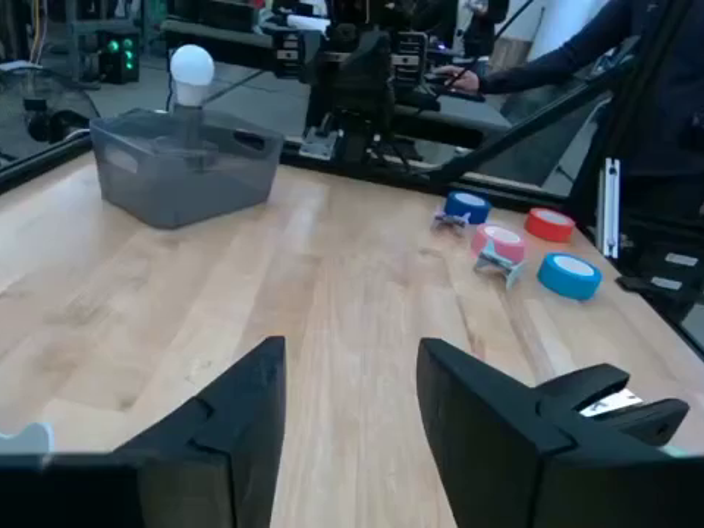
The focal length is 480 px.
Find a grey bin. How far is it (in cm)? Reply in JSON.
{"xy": [185, 160], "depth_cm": 47.1}
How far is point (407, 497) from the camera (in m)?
0.263
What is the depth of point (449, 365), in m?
0.089
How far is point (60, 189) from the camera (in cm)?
53.1
